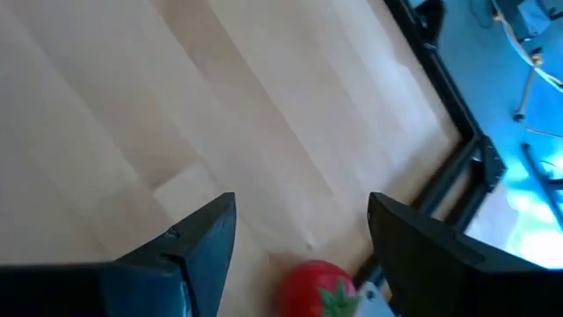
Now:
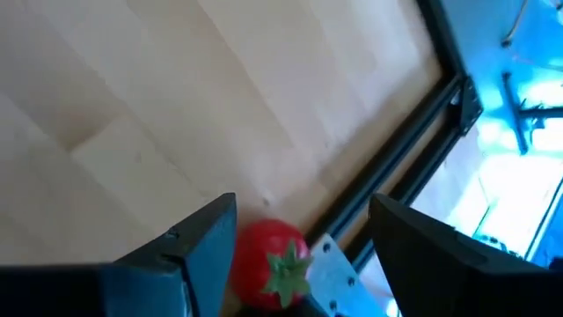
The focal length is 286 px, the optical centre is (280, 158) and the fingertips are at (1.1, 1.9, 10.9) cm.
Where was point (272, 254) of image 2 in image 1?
[322, 289]
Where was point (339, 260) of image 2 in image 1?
[384, 310]
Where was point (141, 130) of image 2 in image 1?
[208, 174]
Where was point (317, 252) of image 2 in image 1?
[363, 296]
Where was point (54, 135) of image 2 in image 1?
[143, 176]
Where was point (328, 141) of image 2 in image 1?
[362, 192]
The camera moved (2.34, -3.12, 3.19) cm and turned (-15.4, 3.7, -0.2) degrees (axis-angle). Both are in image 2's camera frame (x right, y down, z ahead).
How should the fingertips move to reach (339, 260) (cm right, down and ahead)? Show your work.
Match in image 1: (384, 310)
Lens distortion: small
With the camera's turn undone = (384, 310) rotated by (15.4, -3.7, 0.2) degrees = (354, 220)
Disparity in y = 220 − 260 = -40 px
Pixels from centre = 220 − 158 = 62 px
Depth = (focal length × move down − pixels from centre × move ahead) ÷ disparity = (286 × (-3.12) − 62 × 3.19) ÷ (-40) = (-892.32 − 197.78) ÷ (-40) = -1090.1 ÷ (-40) = 27.3 cm
Right of the camera = (x − centre x) × depth ÷ focal length = (339 − 280) × 27.3 ÷ 286 = 5.6 cm
Down from the camera = (y − centre y) × depth ÷ focal length = (260 − 158) × 27.3 ÷ 286 = 9.7 cm
Offset = (right, down, depth) − fingertips = (5.6, 9.7, 27.3) − (1.1, 1.9, 10.9) = (4.5, 7.8, 16.4) cm
Would the fingertips close on that exact spot? no
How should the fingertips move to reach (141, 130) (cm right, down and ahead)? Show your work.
Match in image 1: (208, 174)
Lens distortion: small
With the camera's turn undone = (208, 174) rotated by (15.4, -3.7, 0.2) degrees = (186, 95)
Disparity in x = 186 − 141 = 45 px
Pixels from centre = 186 − 280 = -94 px
Depth = (focal length × move right − pixels from centre × move ahead) ÷ disparity = (286 × 2.34 − (-94) × 3.19) ÷ 45 = (669.24 − (-299.86)) ÷ 45 = 969.1 ÷ 45 = 21.5 cm
Right of the camera ≈ -10.6 cm
Down from the camera ≈ -2.1 cm
Offset = (right, down, depth) − fingertips = (-10.6, -2.1, 21.5) − (1.1, 1.9, 10.9) = (-11.7, -4.0, 10.6) cm
Would the fingertips close on that exact spot? no
